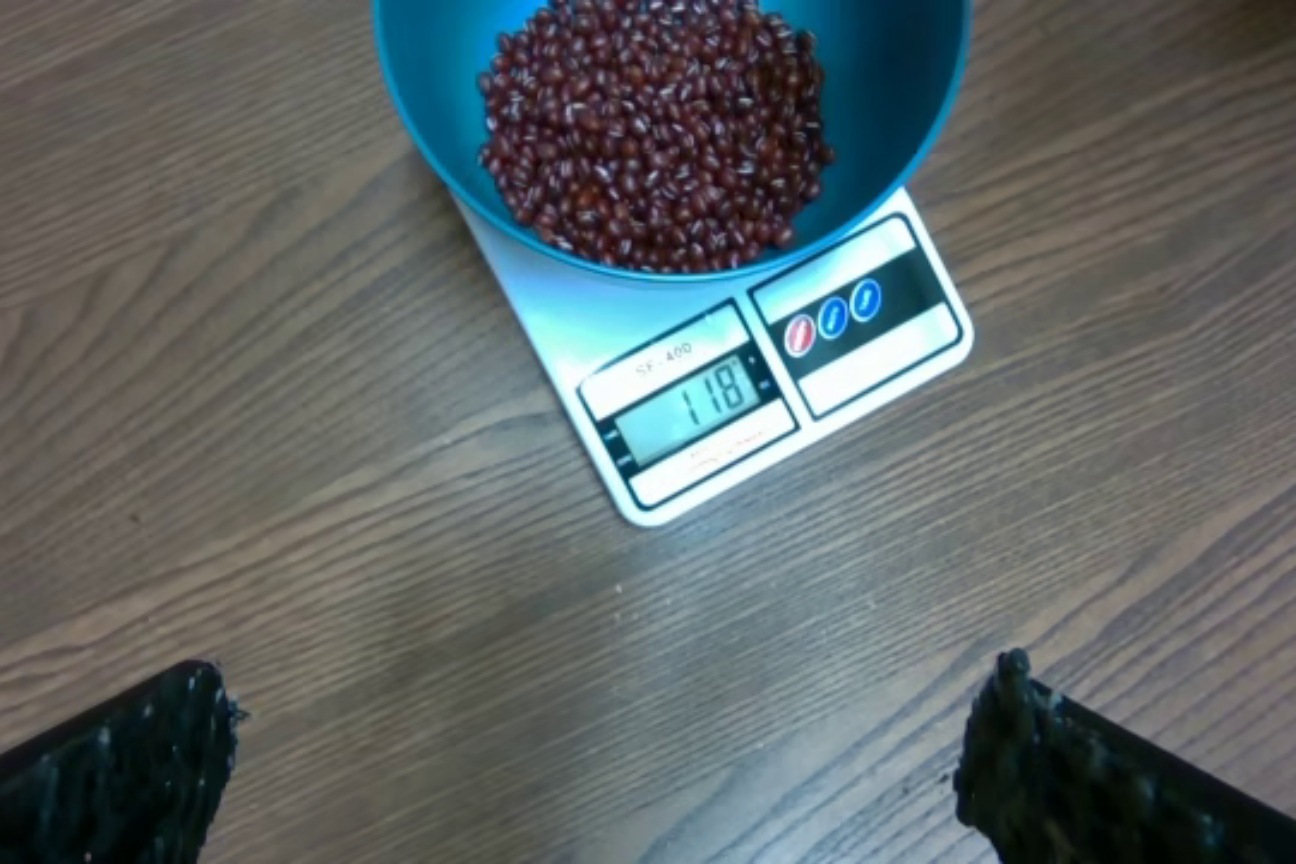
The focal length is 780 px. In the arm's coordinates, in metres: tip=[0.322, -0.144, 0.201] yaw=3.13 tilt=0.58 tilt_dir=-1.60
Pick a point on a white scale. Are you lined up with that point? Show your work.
White scale: pixel (714, 373)
Spot straight below the gripper: (604, 587)
Offset right in the picture: about 0.040 m
Offset up in the picture: about 0.080 m
Picture right, in the arm's axes = (cos(yaw), sin(yaw)) = (cos(3.13), sin(3.13)) = (-1.000, 0.012)
Picture up, in the arm's axes = (-sin(yaw), cos(yaw)) = (-0.012, -1.000)
Move = offset right * picture right + offset up * picture up = 0.040 * (-1.000, 0.012) + 0.080 * (-0.012, -1.000) = (-0.041, -0.080) m
New position = tip + move = (0.322, -0.144) + (-0.041, -0.080) = (0.281, -0.224) m
Distance to move = sqrt((-0.041)^2 + (-0.080)^2) = 0.090 m
Lined up (within 0.02 m)? 0.090 >= 0.02, so no
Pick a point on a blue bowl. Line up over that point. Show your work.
Blue bowl: pixel (894, 44)
Spot straight below the gripper: (604, 587)
Offset right in the picture: about 0.092 m
Offset up in the picture: about 0.179 m
Picture right, in the arm's axes = (cos(yaw), sin(yaw)) = (cos(3.13), sin(3.13)) = (-1.000, 0.012)
Picture up, in the arm's axes = (-sin(yaw), cos(yaw)) = (-0.012, -1.000)
Move = offset right * picture right + offset up * picture up = 0.092 * (-1.000, 0.012) + 0.179 * (-0.012, -1.000) = (-0.094, -0.178) m
New position = tip + move = (0.322, -0.144) + (-0.094, -0.178) = (0.228, -0.322) m
Distance to move = sqrt((-0.094)^2 + (-0.178)^2) = 0.201 m
Already lined up (within 0.02 m)? 0.201 >= 0.02, so no
